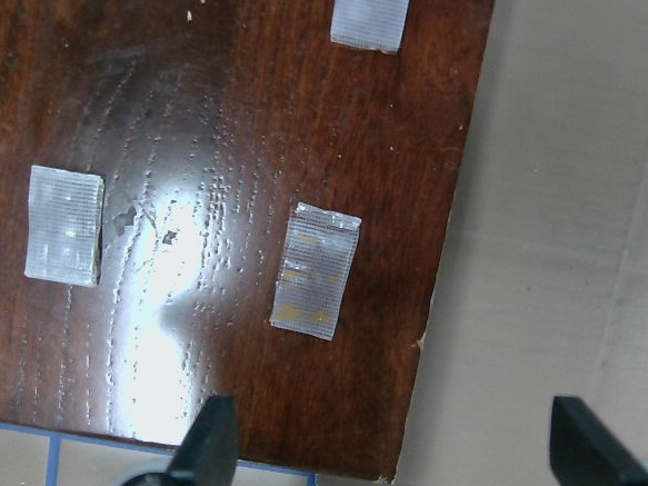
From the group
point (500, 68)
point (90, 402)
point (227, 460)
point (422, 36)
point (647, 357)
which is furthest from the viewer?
point (647, 357)

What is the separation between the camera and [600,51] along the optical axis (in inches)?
16.91

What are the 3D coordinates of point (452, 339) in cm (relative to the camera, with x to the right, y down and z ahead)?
(11.5, 8.6, 45.5)

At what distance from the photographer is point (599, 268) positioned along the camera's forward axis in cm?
44.9

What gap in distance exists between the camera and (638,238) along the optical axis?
0.447 meters

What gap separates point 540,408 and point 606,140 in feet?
0.807

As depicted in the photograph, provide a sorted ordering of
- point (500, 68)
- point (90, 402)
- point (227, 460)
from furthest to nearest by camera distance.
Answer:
point (500, 68), point (90, 402), point (227, 460)

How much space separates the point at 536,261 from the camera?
0.448 metres

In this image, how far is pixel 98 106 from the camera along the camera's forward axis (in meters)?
0.235

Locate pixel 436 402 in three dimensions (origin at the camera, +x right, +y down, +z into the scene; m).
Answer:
(0.101, 0.143, 0.461)

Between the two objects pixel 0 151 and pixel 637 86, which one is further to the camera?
pixel 637 86

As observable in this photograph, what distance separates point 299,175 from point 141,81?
0.082m

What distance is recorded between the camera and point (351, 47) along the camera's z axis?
0.753 ft

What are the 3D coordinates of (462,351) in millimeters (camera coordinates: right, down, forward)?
(124, 97, 456)

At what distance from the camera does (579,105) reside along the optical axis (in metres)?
0.434

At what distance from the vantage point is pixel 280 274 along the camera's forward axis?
24.1cm

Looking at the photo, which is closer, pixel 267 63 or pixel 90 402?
pixel 267 63

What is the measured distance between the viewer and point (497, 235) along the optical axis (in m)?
0.445

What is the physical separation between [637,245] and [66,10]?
0.461 metres

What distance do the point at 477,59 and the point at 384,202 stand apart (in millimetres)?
77

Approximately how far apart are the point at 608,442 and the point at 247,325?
16.5 cm

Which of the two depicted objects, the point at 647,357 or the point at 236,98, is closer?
the point at 236,98

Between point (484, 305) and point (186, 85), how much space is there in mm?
325
